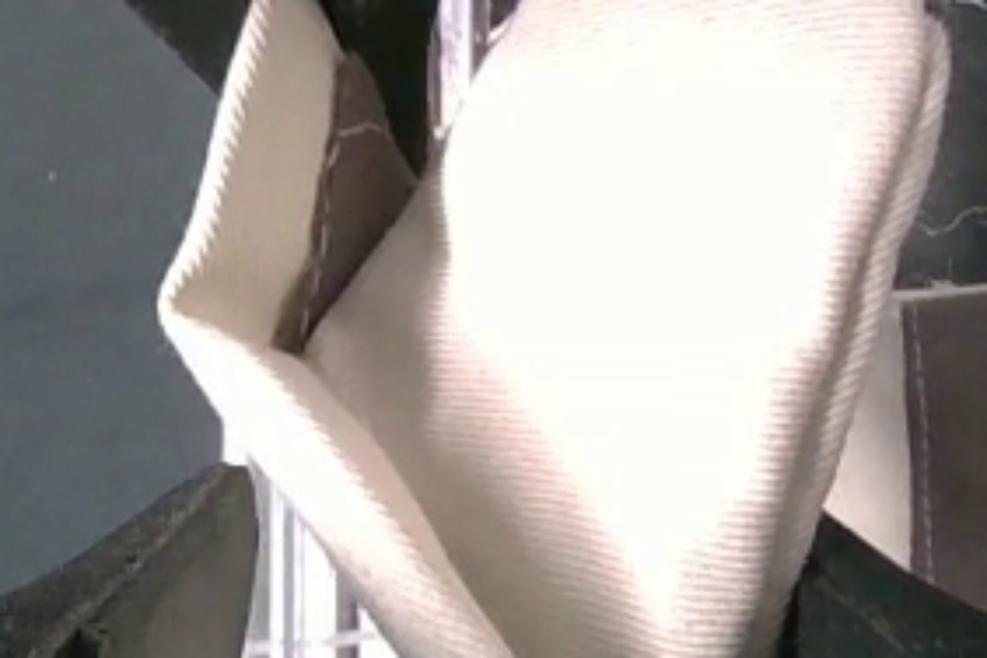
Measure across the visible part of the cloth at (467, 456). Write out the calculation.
Real size ≈ 5.2 cm
Endpoints: (230, 426), (820, 502)
Size in pixels = √((820 − 230)² + (502 − 426)²) = 595 px
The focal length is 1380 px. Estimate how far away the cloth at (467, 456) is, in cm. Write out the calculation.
Distance = focal length × real size ÷ size in pixels = 1380 × 5.2 ÷ 595 = 12.1 cm
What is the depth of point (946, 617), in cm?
9.8
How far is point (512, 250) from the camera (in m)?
0.125
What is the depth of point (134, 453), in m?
0.431
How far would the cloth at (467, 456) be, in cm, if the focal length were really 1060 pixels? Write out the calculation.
Distance = focal length × real size ÷ size in pixels = 1060 × 5.2 ÷ 595 = 9.3 cm
